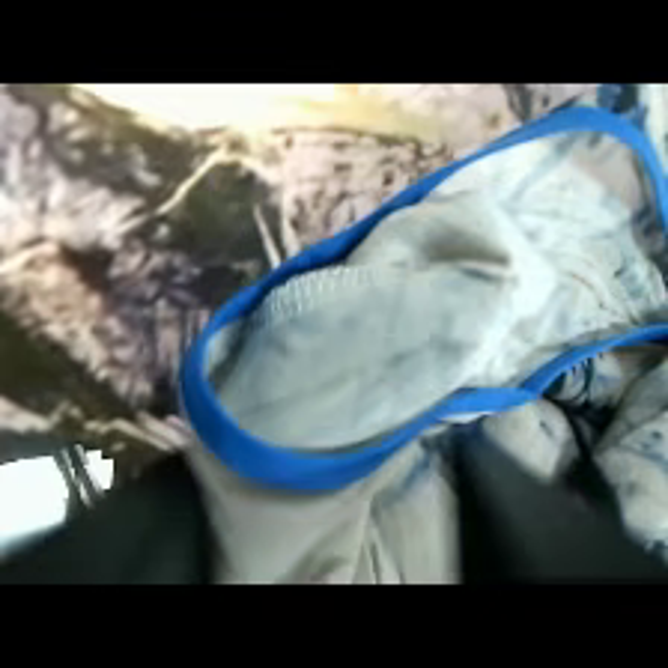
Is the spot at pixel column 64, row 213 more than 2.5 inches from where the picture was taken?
Yes
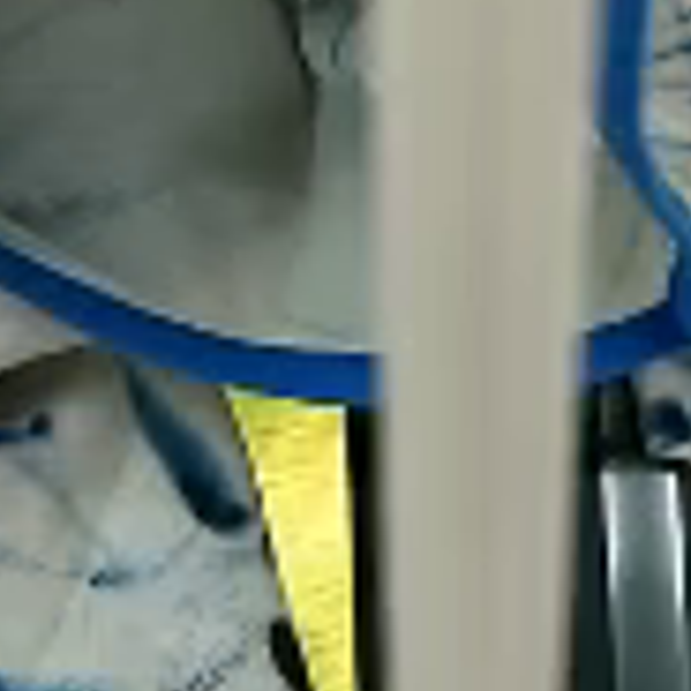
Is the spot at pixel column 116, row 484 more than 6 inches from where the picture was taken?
Yes
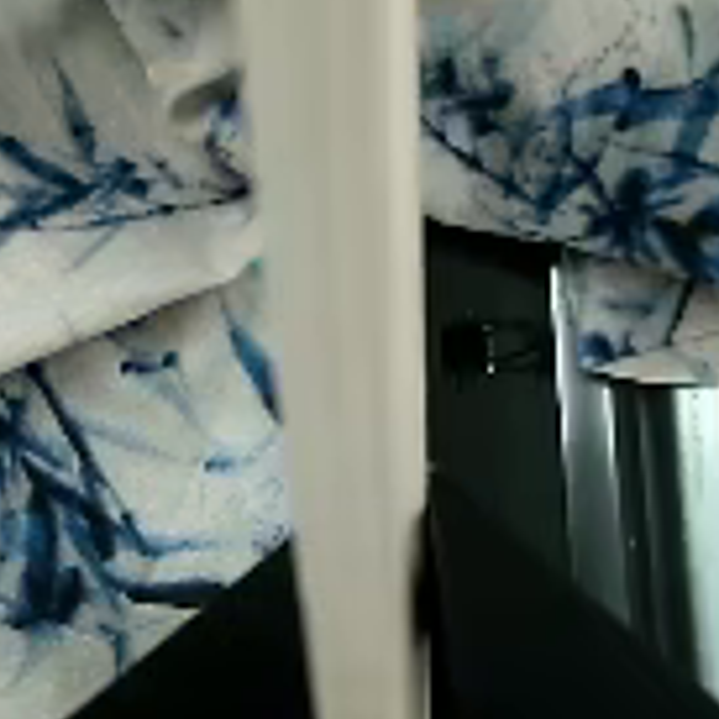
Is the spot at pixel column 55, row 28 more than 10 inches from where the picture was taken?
No
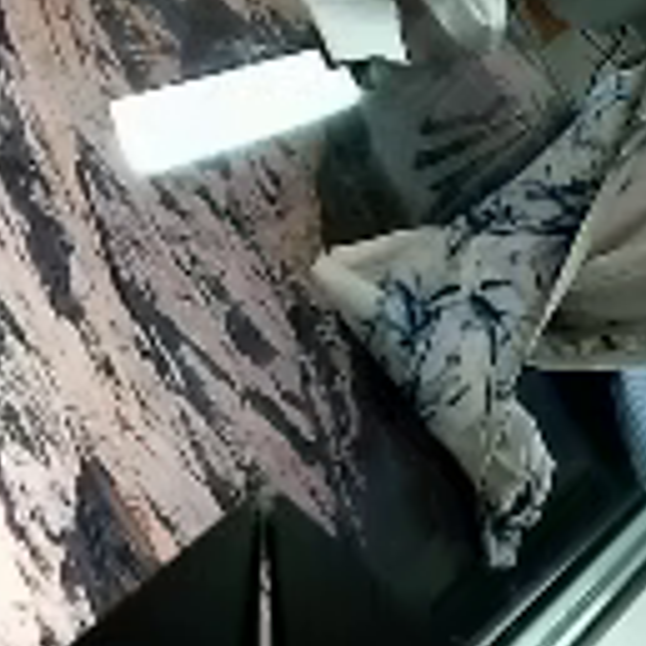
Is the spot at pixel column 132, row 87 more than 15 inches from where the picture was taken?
Yes
